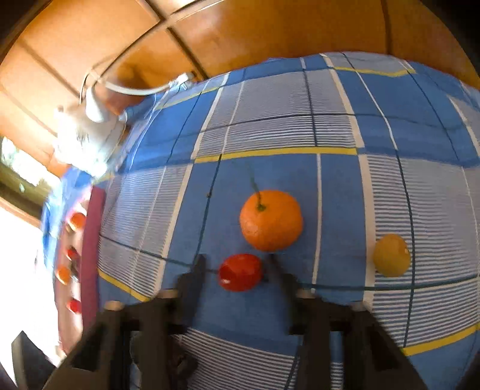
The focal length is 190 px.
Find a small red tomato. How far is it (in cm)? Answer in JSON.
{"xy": [240, 272], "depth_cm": 10.8}
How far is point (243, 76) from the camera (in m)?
0.24
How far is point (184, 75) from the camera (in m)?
0.29
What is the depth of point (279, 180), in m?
0.15
